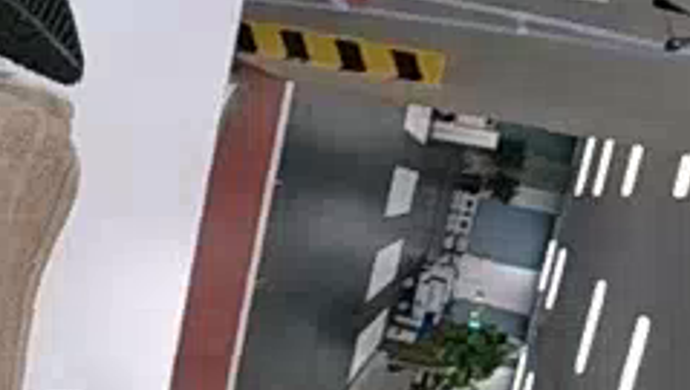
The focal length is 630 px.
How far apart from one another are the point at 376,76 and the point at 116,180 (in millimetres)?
1781

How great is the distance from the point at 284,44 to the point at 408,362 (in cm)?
724.6

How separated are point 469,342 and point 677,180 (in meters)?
4.230

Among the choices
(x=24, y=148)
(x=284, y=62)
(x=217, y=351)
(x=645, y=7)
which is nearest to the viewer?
(x=24, y=148)

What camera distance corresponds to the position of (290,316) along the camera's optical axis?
3986 millimetres

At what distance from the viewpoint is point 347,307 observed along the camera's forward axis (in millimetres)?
5784

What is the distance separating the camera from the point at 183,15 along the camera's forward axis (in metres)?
0.436

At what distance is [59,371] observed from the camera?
378 mm

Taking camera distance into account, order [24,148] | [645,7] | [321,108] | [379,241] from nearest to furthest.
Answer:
[24,148] < [645,7] < [321,108] < [379,241]

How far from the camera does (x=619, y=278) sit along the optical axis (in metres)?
7.363

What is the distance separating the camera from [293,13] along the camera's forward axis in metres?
2.051

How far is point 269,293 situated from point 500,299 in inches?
468.91

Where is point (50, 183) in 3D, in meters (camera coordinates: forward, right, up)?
(0.309, -0.147, 0.006)

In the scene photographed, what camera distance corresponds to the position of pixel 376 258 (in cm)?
674.8

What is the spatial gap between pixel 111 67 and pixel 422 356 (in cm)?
875.9

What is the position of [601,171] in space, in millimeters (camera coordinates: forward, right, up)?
(10201, 4132, 360)

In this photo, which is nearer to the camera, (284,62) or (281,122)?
(284,62)

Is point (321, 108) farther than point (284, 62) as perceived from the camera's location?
Yes

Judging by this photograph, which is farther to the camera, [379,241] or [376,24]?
[379,241]

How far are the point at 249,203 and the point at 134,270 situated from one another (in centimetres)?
246.6

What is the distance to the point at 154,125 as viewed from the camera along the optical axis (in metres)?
0.429

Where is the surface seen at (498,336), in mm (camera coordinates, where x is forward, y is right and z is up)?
(9693, 2383, -2216)

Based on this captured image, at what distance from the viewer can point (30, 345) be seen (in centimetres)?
34.5
